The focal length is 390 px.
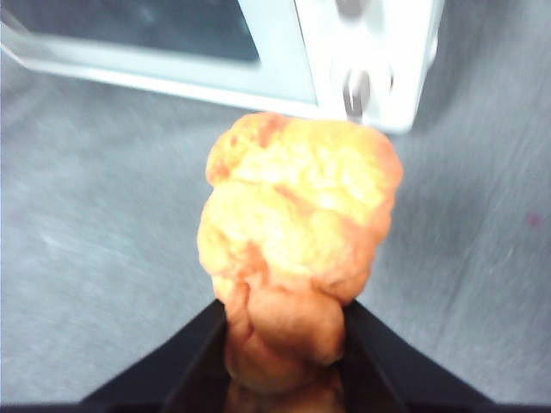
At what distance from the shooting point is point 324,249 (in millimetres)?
88

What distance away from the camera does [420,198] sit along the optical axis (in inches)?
11.00

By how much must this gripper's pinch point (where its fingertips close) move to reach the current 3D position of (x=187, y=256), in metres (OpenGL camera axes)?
(-0.075, -0.010, -0.178)

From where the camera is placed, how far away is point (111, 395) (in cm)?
6.9

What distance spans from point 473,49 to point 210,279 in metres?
0.276

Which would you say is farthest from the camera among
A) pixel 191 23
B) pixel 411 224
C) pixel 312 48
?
pixel 411 224

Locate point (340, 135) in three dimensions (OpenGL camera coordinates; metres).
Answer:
(0.015, 0.018, -0.101)

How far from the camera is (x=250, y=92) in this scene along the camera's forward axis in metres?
0.291

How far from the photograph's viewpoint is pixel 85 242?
324 mm

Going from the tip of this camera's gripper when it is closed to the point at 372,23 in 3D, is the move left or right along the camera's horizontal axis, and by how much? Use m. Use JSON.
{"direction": "right", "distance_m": 0.042}

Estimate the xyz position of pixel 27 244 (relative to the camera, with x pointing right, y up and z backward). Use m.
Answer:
(-0.219, -0.034, -0.335)

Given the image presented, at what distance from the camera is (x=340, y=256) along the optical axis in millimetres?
89

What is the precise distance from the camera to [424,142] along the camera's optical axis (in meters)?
0.294

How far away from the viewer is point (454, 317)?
0.249 m

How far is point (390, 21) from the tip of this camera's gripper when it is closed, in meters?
0.140

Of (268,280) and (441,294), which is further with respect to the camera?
(441,294)

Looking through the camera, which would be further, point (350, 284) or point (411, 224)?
point (411, 224)

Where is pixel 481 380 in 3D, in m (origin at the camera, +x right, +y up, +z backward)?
(0.119, -0.105, -0.234)

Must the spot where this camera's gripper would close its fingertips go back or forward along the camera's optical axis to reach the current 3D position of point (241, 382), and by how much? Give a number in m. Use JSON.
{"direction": "back", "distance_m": 0.032}

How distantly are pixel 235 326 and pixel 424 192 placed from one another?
0.728 ft

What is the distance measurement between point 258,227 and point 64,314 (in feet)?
0.924

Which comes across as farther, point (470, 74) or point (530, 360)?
point (470, 74)

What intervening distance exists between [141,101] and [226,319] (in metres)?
0.317

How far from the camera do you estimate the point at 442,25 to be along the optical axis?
0.326 m

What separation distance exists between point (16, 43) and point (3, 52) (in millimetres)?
116

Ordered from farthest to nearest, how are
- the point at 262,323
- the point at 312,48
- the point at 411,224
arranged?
the point at 411,224 > the point at 312,48 > the point at 262,323

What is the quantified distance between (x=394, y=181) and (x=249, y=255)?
0.134ft
